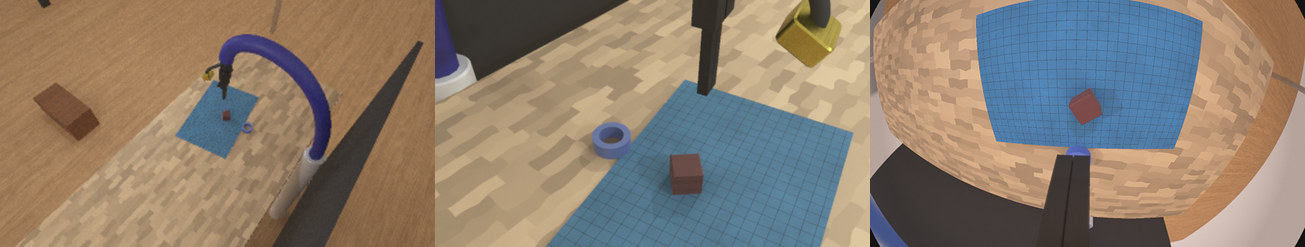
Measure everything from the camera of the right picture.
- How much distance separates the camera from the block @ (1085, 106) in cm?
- Roughly 20.3cm.
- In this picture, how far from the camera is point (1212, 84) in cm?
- Roughly 20.9cm.
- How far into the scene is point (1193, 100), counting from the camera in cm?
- Roughly 22.9cm.
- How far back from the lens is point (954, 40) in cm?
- Roughly 17.6cm.
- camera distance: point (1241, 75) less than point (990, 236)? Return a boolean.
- True
